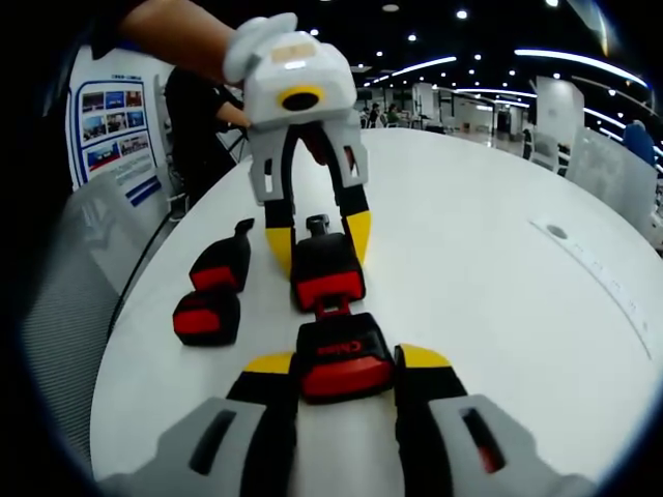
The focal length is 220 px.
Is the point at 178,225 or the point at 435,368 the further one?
the point at 178,225

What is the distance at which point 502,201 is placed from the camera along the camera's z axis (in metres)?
0.290

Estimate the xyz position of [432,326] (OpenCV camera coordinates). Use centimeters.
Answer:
(6.4, 5.1, 13.5)

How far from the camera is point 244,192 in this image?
0.444 m

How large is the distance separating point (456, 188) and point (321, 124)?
293 millimetres

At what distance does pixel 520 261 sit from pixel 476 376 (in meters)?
0.145

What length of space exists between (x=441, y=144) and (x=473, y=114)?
226.18 inches

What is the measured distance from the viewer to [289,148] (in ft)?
0.532

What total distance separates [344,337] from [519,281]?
0.170 m

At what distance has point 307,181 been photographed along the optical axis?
1.427ft

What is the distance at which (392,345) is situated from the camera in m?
0.129

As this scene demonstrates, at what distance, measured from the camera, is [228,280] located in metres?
0.169

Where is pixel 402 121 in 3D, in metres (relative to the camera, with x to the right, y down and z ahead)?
(1.616, -3.410, 4.768)

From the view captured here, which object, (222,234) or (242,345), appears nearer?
(242,345)

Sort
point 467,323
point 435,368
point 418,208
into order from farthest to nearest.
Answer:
point 418,208
point 467,323
point 435,368

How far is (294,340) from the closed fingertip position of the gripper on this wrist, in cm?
3.8

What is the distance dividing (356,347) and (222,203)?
1.395 ft

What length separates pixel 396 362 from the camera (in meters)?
0.101

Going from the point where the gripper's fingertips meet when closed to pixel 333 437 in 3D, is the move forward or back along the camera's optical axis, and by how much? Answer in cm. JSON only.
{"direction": "back", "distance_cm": 4.2}

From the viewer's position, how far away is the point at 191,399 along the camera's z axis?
0.097 meters

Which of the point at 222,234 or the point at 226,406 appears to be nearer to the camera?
the point at 226,406

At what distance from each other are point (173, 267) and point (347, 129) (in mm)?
268

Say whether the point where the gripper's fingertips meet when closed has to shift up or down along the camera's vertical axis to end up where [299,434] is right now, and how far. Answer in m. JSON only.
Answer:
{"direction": "down", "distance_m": 0.036}

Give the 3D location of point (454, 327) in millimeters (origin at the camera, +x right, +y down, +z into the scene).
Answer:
(79, 52, 131)

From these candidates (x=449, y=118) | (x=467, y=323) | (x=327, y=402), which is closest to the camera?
(x=327, y=402)

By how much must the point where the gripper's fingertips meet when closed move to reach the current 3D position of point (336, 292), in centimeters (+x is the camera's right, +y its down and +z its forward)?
(-0.7, -3.5, 2.3)

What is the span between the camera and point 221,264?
0.167 meters
